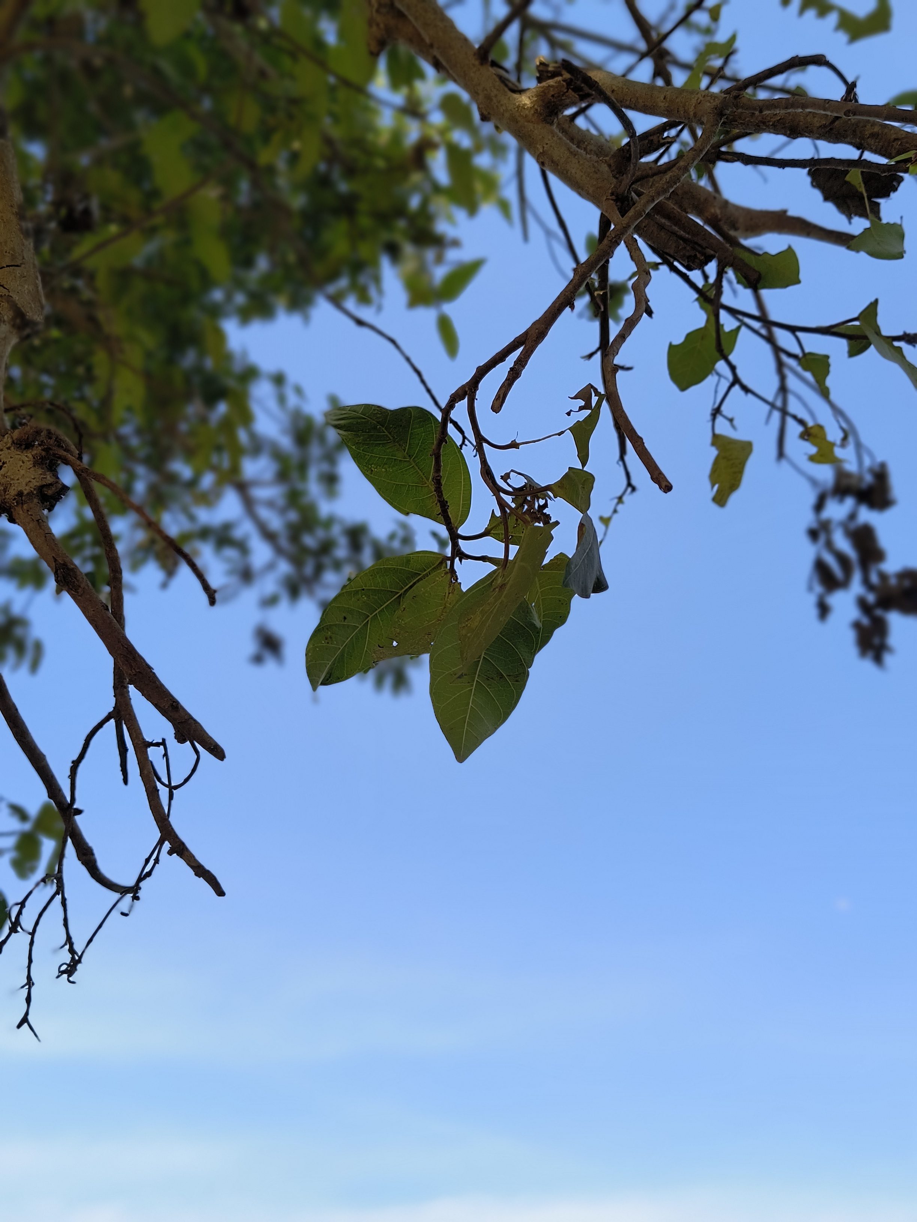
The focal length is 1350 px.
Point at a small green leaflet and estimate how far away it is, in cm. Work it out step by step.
Location: (482, 677)
Edge pixels: (455, 755), (492, 574)
Size in pixels = √((492 - 455)² + (755 - 574)²) = 185 px
Real size ≈ 9.5 cm
Depth = focal length · real size / size in pixels = 1350 · 9.5 / 185 = 69.3 cm
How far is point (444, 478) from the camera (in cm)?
70.7
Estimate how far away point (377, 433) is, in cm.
70.6
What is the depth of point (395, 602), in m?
0.720
